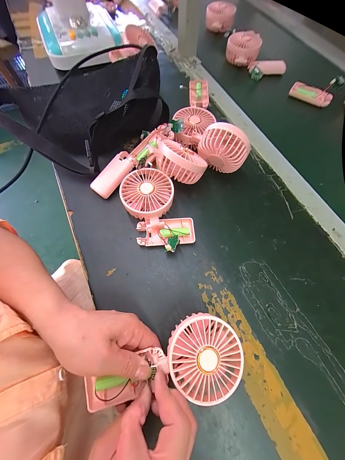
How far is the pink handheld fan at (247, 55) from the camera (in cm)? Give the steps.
Endpoints: (233, 32), (273, 75)
True span ≈ 14.6 cm
Apparent span = sqrt((273 - 233)^2 + (75 - 32)^2) = 59 px
Focal length ≈ 170 px
Distance from the camera = focal length * true span / apparent span = 170 * 14.6 / 59 = 42.1 cm
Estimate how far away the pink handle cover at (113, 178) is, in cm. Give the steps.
Endpoints: (129, 155), (97, 193)
True span ≈ 9.2 cm
Apparent span = sqrt((129 - 97)^2 + (193 - 155)^2) = 50 px
Distance from the camera = focal length * true span / apparent span = 170 * 9.2 / 50 = 31.3 cm
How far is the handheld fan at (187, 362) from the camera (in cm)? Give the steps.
Endpoints: (84, 378), (243, 369)
True span ≈ 18.8 cm
Apparent span = sqrt((243 - 84)^2 + (378 - 369)^2) = 159 px
Distance from the camera = focal length * true span / apparent span = 170 * 18.8 / 159 = 20.1 cm
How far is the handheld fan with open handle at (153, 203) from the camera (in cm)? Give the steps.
Endpoints: (141, 168), (172, 252)
True span ≈ 15.0 cm
Apparent span = sqrt((172 - 141)^2 + (252 - 168)^2) = 90 px
Distance from the camera = focal length * true span / apparent span = 170 * 15.0 / 90 = 28.3 cm
